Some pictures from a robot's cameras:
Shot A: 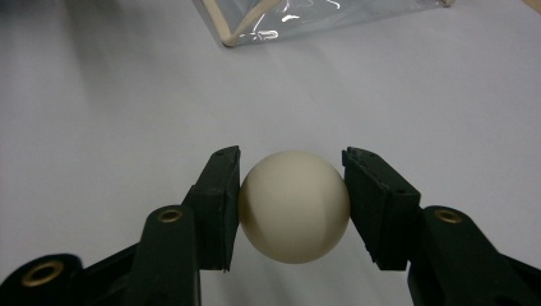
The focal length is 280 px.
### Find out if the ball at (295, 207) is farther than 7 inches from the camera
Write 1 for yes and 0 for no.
0

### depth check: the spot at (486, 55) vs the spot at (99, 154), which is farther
The spot at (486, 55).

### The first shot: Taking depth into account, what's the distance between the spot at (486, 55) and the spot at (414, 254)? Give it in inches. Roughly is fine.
11 inches.

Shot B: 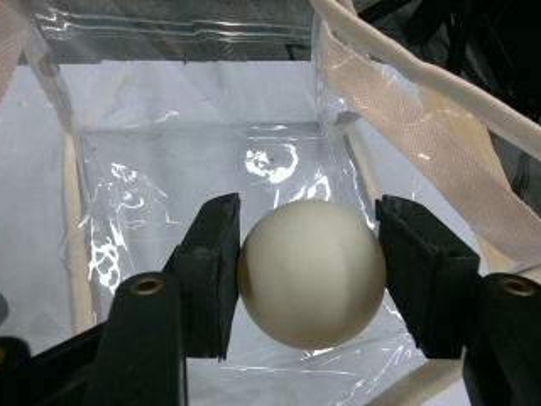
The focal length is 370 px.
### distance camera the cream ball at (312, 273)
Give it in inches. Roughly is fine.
3 inches.

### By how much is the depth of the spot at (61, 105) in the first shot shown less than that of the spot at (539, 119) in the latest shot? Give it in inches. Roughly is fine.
46 inches.

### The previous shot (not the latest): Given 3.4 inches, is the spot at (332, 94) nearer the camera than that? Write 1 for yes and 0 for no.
0

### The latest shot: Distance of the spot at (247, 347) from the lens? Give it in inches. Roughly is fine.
10 inches.

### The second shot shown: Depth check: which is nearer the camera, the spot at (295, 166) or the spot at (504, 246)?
The spot at (504, 246).

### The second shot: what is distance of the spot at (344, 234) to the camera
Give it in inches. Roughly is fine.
3 inches.

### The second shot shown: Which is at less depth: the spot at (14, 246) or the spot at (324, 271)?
The spot at (324, 271).

